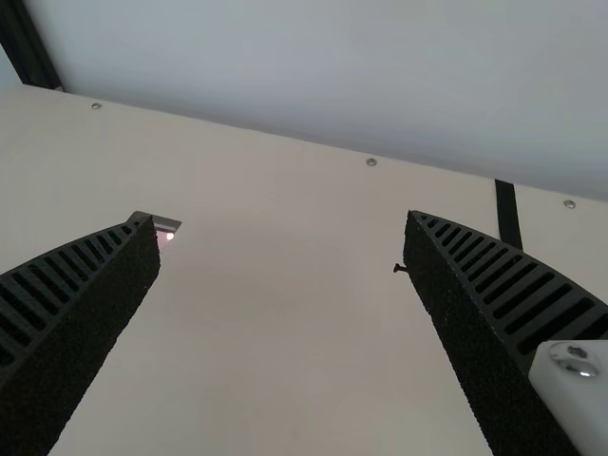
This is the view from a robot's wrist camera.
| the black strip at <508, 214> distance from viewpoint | 17.9 in. |
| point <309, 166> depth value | 20.0 in. |
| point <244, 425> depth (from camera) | 11.4 in. |
